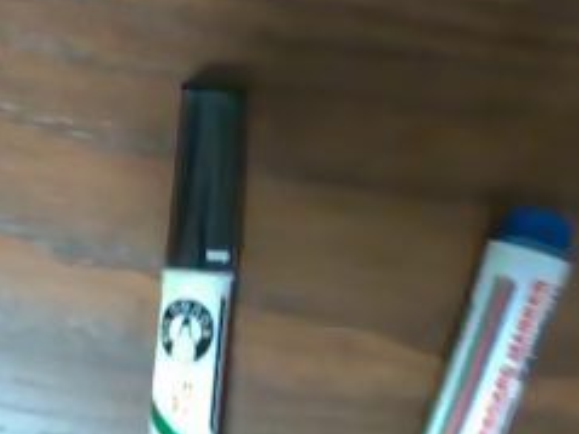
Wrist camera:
Input: Give me the range from the camera to the spot at (451, 47). Give it in mm.
Output: 182 mm.
Input: For this image, determine the depth of the spot at (110, 243). Give it in mm.
Output: 170 mm.
Input: How much distance separates the camera from the spot at (296, 401) (mm)?
Output: 177 mm.
Input: The spot at (258, 369): more than 100 mm from the lens or not?
Output: Yes.
